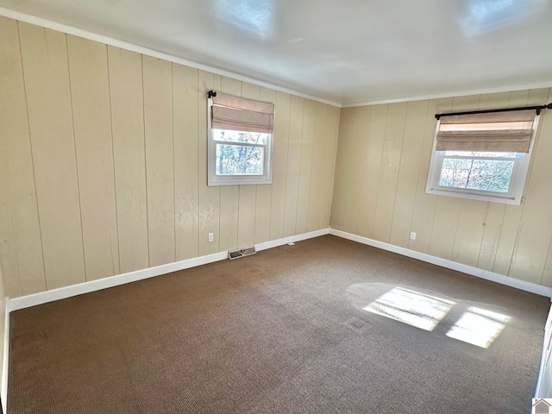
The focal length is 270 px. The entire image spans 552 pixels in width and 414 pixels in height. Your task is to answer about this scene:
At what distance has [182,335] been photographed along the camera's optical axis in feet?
7.12

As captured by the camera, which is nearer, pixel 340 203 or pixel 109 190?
pixel 109 190

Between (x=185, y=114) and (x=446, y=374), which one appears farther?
(x=185, y=114)

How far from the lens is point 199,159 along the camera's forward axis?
3309 millimetres

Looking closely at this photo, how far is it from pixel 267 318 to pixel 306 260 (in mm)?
1546

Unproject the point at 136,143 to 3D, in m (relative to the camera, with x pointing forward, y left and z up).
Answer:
(2.83, 1.44, 0.65)

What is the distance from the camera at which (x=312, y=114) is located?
14.7ft

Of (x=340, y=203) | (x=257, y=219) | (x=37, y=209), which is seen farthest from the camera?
(x=340, y=203)

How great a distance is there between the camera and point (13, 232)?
91.4 inches

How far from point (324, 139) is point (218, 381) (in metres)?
3.98

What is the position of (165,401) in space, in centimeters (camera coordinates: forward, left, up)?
(158, 64, -112)

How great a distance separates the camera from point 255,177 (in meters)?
3.91

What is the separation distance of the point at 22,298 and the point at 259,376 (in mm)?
2214

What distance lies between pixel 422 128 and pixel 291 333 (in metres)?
3.40

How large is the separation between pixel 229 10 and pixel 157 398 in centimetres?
254

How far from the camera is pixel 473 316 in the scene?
2.63 m

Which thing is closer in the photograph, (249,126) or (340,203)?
(249,126)

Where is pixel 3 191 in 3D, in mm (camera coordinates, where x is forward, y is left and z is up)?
(2234, 2218, 123)

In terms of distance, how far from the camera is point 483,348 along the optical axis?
2193mm

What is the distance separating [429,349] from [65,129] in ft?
11.7

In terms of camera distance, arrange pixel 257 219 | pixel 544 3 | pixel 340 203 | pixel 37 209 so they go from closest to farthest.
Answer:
pixel 544 3
pixel 37 209
pixel 257 219
pixel 340 203

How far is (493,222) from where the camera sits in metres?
3.43

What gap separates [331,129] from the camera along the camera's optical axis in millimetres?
4852
